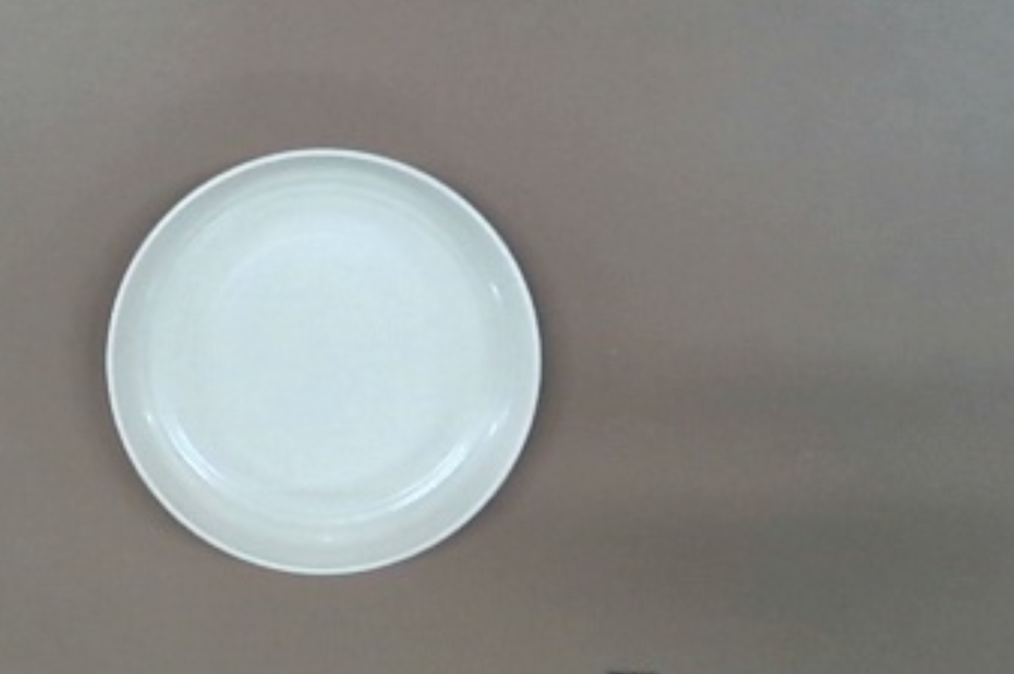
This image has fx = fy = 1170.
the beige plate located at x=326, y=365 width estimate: 0.200 meters
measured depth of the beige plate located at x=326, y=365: 0.551 meters
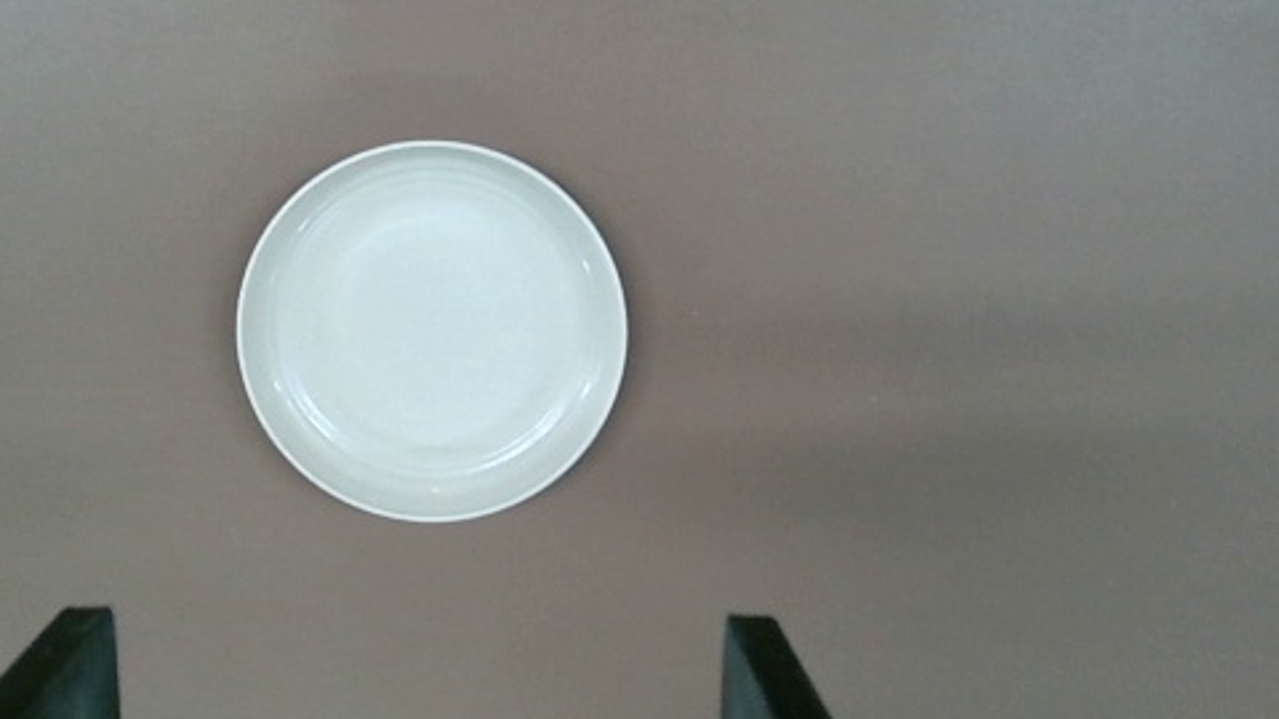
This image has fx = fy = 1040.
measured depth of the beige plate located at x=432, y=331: 0.543 meters
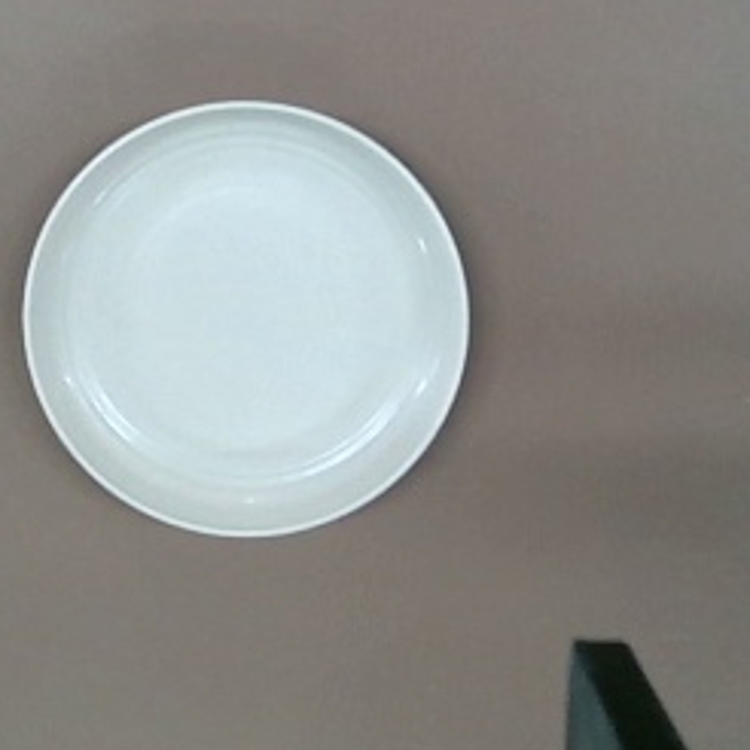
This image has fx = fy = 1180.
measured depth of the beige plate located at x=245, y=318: 0.545 meters
